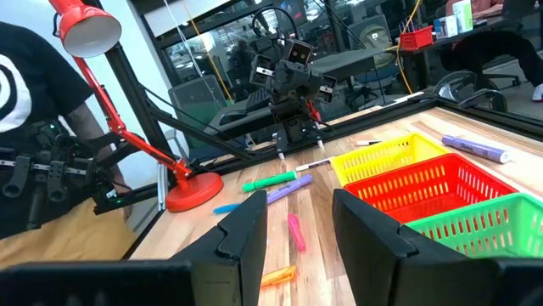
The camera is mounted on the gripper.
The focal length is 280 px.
The sideways direction that takes the gripper away from the purple marker near (495, 154) is left.
Relative to the gripper's fingertips, the more distant of the yellow basket near (385, 156) and the orange marker near (282, 275) is the yellow basket.
Vertical direction of the purple marker near (495, 154) from the orange marker near (282, 275) in the frame: up
